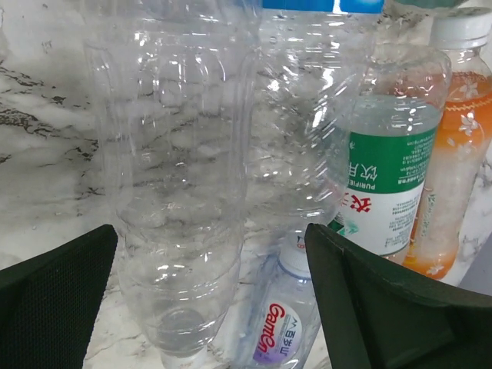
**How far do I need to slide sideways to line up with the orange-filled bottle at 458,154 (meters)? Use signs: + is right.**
+0.159

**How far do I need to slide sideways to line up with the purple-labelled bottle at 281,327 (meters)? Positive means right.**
+0.046

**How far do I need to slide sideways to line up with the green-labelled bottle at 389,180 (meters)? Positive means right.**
+0.101

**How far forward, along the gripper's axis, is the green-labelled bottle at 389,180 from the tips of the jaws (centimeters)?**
4.3

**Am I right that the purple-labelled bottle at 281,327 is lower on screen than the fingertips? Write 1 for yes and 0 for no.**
1

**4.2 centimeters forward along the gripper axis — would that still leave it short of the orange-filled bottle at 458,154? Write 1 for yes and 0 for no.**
1

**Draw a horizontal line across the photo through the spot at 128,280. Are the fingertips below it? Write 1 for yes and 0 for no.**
0

